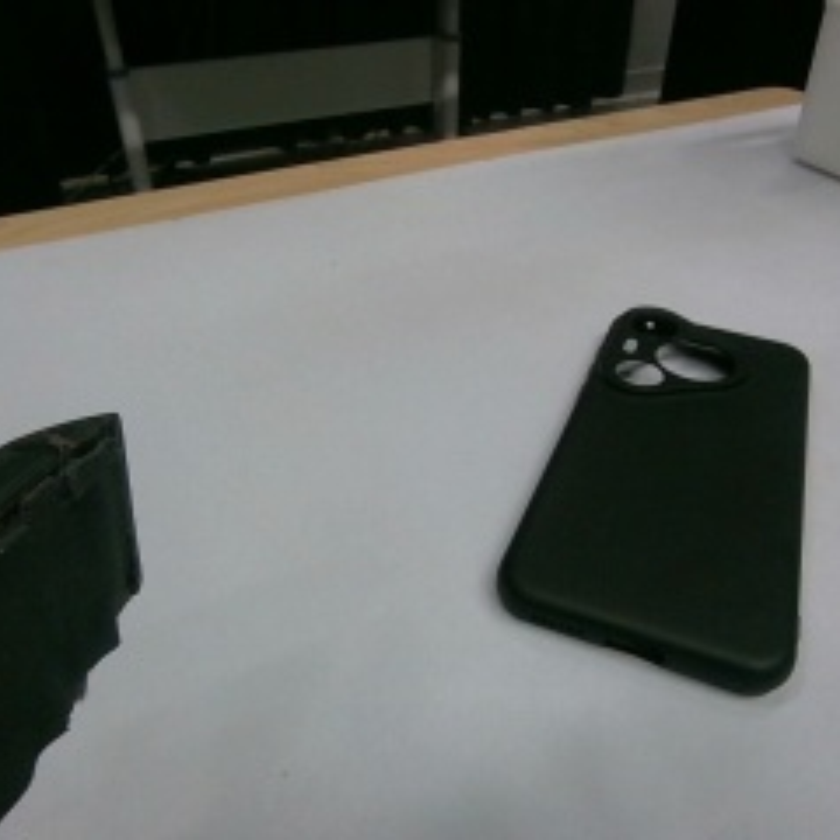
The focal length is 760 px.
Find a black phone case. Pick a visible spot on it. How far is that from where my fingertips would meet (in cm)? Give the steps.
Where the fingertips would meet: pixel (502, 471), depth ≈ 11.4 cm
Black phone case: pixel (652, 558), depth ≈ 20.9 cm
Forward = object depth - fingertip depth = 20.9 - 11.4 = 9.5 cm
Right of the fingertips ≈ 5.0 cm
Down from the fingertips ≈ 3.0 cm
Total distance = sqrt(forward^2 + right^2 + down^2) = sqrt(9.5^2 + 5.0^2 + 3.0^2) = 11.1 cm
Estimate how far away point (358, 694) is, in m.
0.186
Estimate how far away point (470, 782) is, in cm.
16.9
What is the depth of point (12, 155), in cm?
151.2
